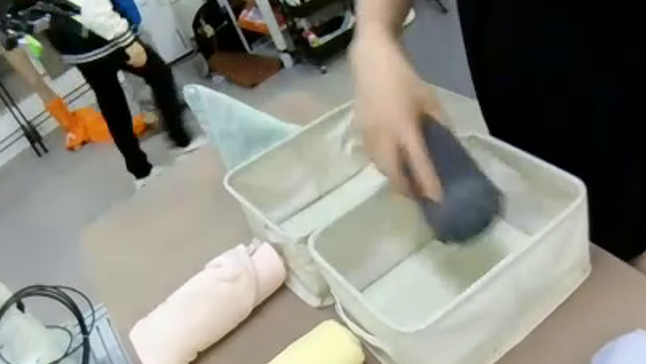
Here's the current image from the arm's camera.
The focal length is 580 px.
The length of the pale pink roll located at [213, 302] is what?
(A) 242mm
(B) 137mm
(A) 242mm

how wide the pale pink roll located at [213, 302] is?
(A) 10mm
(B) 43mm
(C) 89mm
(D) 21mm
(C) 89mm

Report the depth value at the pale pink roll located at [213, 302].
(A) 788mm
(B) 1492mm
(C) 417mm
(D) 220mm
(A) 788mm

